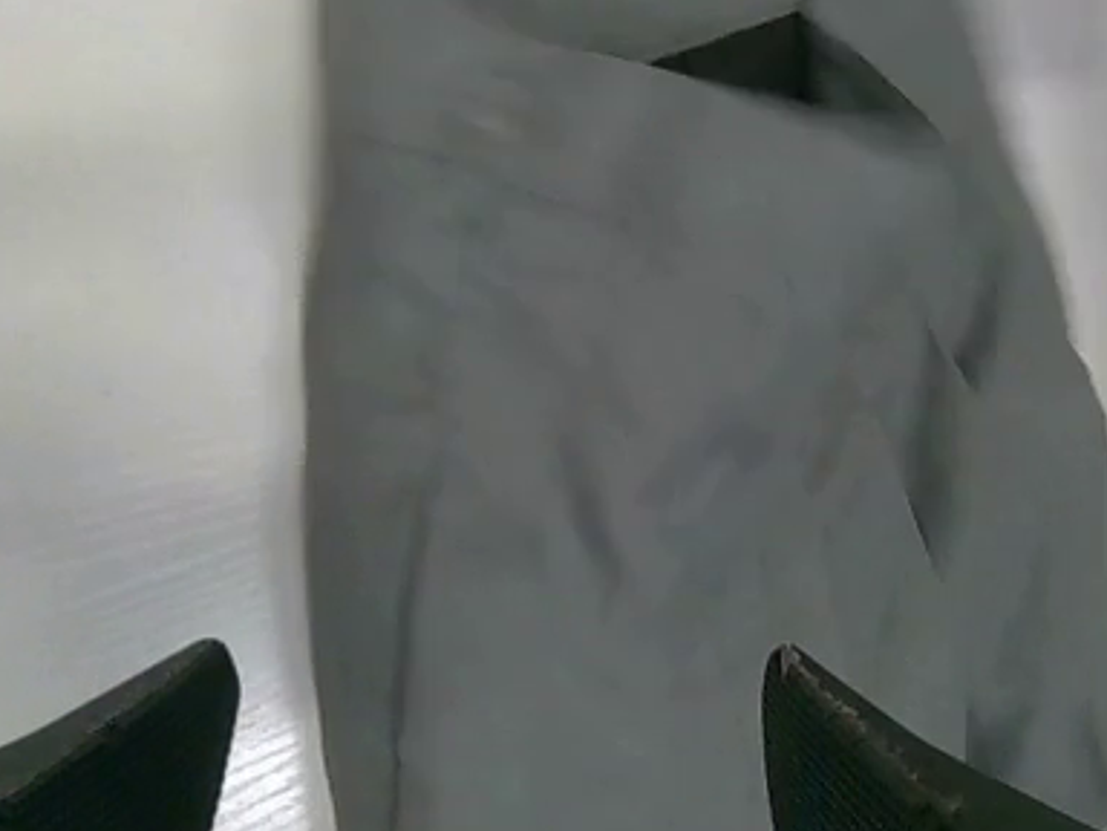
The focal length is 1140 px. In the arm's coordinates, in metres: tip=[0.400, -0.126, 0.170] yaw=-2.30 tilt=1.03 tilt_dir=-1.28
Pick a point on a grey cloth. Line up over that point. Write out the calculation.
Grey cloth: at (699, 379)
Spot straight below the gripper: (78, 569)
Offset right in the image: about 0.212 m
Offset up in the image: about 0.055 m
Image right, in the arm's axes = (cos(yaw), sin(yaw)) = (cos(-2.30), sin(-2.30)) = (-0.666, -0.746)
Image up, in the arm's axes = (-sin(yaw), cos(yaw)) = (0.746, -0.666)
Move = offset right * image right + offset up * image up = 0.212 * (-0.666, -0.746) + 0.055 * (0.746, -0.666) = (-0.100, -0.195) m
Goal = tip + move = (0.400, -0.126) + (-0.100, -0.195) = (0.300, -0.321) m
Distance to move = sqrt((-0.100)^2 + (-0.195)^2) = 0.219 m
Lined up already (within 0.02 m)? 0.219 >= 0.02, so no
